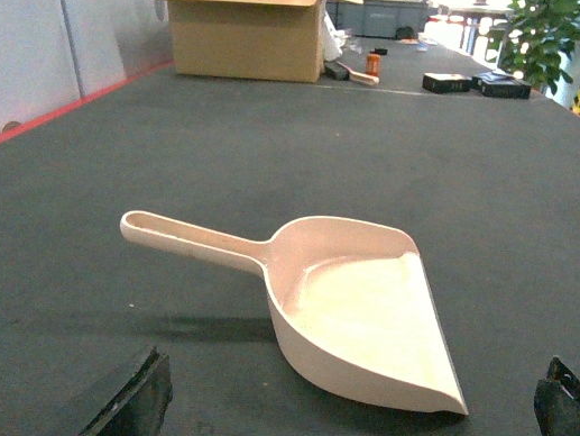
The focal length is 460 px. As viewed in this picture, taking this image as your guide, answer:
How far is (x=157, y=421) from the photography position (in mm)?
96

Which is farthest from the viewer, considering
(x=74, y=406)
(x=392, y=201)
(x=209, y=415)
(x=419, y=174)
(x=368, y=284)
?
(x=419, y=174)

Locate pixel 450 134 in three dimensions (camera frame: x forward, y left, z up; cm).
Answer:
(100.9, -36.3, 18.9)

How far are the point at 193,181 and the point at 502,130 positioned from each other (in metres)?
0.738

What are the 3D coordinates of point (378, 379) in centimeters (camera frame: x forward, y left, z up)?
(30.8, -6.2, -11.4)

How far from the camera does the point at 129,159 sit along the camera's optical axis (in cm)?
82.6

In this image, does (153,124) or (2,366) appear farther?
(153,124)

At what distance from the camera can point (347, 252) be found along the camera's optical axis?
0.511 metres

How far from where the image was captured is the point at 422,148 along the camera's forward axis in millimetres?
914

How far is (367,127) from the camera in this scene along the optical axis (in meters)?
1.038

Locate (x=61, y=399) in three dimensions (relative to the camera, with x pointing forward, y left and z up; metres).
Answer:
(0.339, 0.170, -0.136)

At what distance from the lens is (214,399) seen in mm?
339

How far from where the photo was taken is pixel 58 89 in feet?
3.753

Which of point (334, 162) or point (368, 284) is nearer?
point (368, 284)

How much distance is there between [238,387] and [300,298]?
123 millimetres

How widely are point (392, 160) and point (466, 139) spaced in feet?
0.798

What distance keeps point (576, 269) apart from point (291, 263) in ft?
1.124

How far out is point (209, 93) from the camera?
1307 millimetres

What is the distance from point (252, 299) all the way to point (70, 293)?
18.2cm

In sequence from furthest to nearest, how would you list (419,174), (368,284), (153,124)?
(153,124)
(419,174)
(368,284)

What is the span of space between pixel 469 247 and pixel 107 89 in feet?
3.792

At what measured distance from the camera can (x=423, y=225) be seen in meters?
0.611
